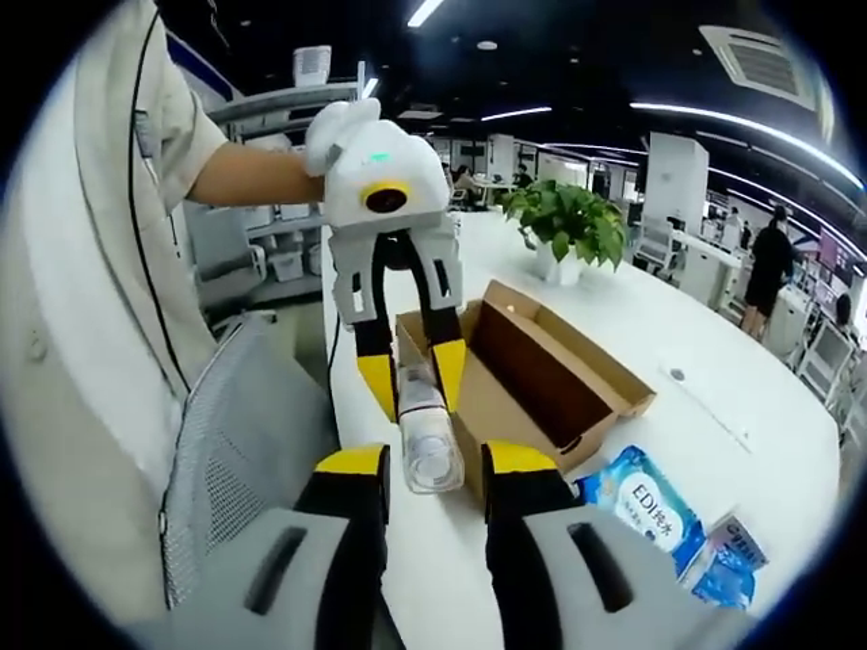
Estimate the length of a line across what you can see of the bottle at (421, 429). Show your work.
Actual span ~ 2.5 cm
Edge pixels: (401, 432), (450, 426)
Apparent span = sqrt((450 - 401)**2 + (432 - 426)**2) = 49 px
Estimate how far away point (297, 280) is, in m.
2.394
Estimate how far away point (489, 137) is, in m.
5.449
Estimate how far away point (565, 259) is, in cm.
72.9
